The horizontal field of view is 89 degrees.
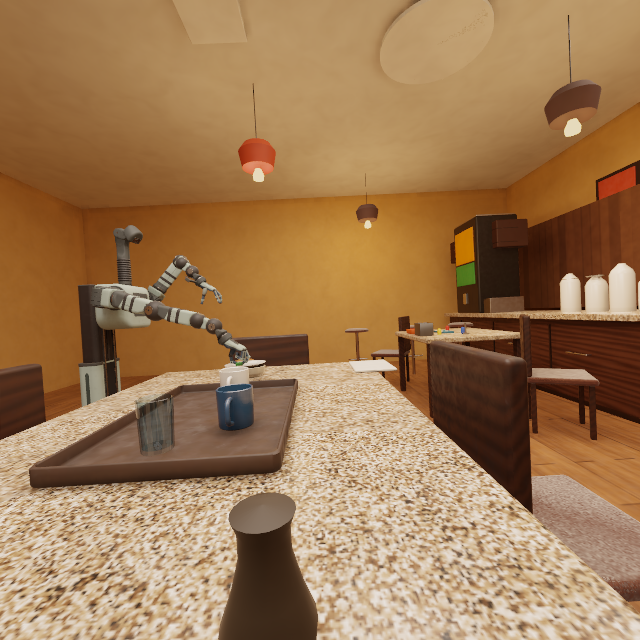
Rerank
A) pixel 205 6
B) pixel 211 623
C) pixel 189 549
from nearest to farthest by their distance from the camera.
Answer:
pixel 211 623, pixel 189 549, pixel 205 6

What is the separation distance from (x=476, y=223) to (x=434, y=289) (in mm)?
1798

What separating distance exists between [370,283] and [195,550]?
6.184m

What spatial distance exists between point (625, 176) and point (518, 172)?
1979mm

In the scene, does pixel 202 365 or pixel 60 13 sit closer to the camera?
pixel 60 13

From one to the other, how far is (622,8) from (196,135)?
4152 mm

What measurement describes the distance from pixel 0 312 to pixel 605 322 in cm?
716.8

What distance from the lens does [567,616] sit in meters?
0.269

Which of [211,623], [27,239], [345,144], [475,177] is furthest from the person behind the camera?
[475,177]

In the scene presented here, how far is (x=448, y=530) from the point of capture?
37.9 cm

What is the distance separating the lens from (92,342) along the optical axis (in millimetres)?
1650

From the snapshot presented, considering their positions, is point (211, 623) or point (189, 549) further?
point (189, 549)

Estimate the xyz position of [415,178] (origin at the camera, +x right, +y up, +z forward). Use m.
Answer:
(1.675, 2.481, 5.653)

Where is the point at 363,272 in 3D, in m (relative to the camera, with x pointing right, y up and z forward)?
(0.858, 0.937, 6.360)

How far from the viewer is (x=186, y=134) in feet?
12.881

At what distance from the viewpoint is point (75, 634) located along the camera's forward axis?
0.277m

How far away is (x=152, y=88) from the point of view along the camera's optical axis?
3121 mm

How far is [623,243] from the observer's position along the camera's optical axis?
12.701 ft

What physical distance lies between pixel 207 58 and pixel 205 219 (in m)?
3.711

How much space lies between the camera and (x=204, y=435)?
716mm

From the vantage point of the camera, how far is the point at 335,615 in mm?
281

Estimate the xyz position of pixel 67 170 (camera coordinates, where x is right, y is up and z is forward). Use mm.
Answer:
(-3655, 2164, 4666)
